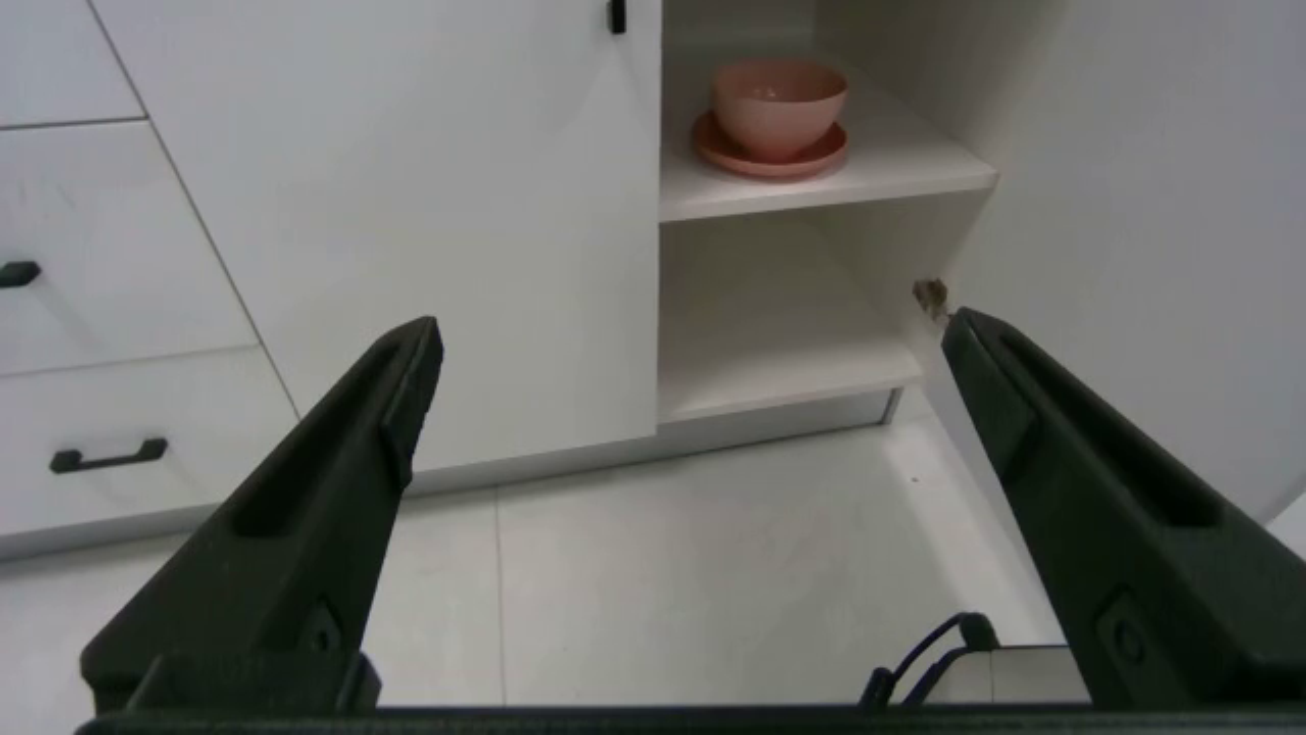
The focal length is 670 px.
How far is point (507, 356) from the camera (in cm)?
68.7
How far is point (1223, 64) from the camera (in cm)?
48.6
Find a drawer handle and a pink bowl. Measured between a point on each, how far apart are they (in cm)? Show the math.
Drawer handle: at (66, 462), depth ≈ 66.7 cm
Pink bowl: at (764, 84), depth ≈ 74.0 cm
Difference across the image ≈ 82.0 cm
Depth difference = 74.0 - 66.7 = 7.3 cm
Total distance = √(difference across the image² + depth difference²) = √(82.0² + 7.3²) = 82.3 cm
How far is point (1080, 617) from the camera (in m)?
0.09
